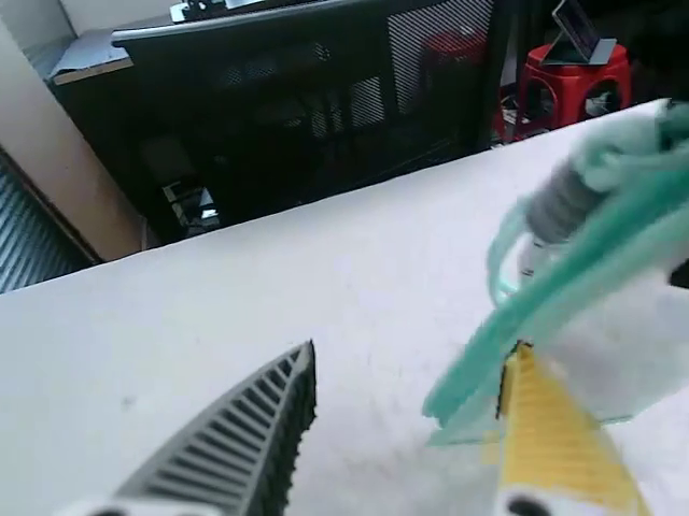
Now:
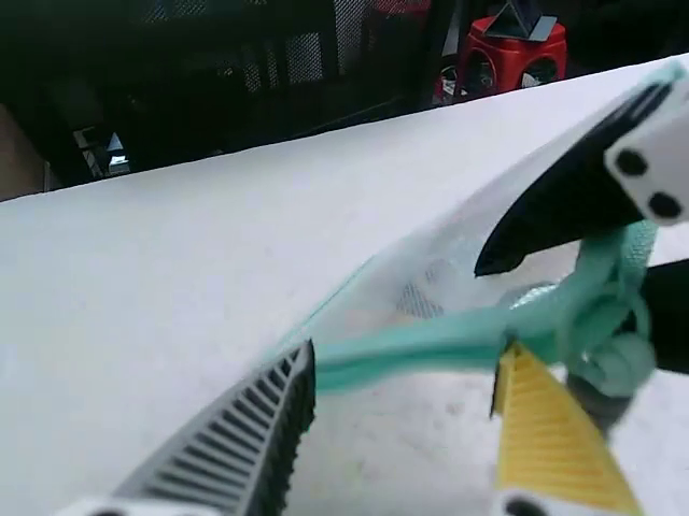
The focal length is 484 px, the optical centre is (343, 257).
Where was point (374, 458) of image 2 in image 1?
[464, 477]
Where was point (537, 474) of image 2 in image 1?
on the gripper
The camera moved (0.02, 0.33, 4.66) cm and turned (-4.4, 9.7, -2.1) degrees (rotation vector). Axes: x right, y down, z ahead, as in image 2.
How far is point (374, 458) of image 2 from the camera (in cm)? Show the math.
Match in image 1: (464, 477)
Lens distortion: small
Corrected for the turn = (464, 477) rotated by (4.4, -9.7, 2.1) degrees = (370, 431)
Disparity in y = 431 - 458 = -27 px
Pixels from centre = 431 - 257 = 174 px
Depth = (focal length * move down - pixels from centre * move ahead) / disparity = (484 * 0.33 - 174 * 4.66) / (-27) = (159.72 - 810.84) / (-27) = -651.12 / (-27) = 24.1 cm
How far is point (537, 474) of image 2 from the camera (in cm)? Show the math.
Match in image 1: it moves with the camera, so can't triangulate
Estimated depth ≈ 8.7 cm
